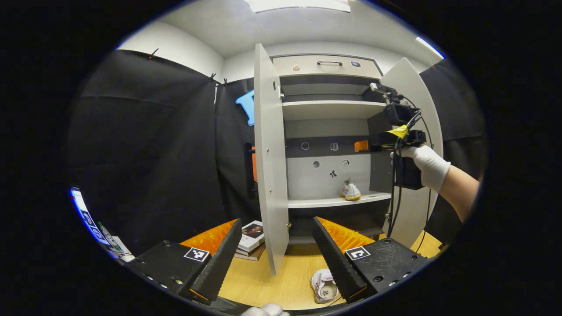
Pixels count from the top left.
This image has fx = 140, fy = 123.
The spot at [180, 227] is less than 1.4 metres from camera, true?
Yep.
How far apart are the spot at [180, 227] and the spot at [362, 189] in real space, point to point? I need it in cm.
Estimated: 111.5 centimetres.
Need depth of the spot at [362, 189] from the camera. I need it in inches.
Depth: 26.4 inches.
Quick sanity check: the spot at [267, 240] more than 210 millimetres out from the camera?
Yep.
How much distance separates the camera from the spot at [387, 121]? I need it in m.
About 0.440 metres from the camera.
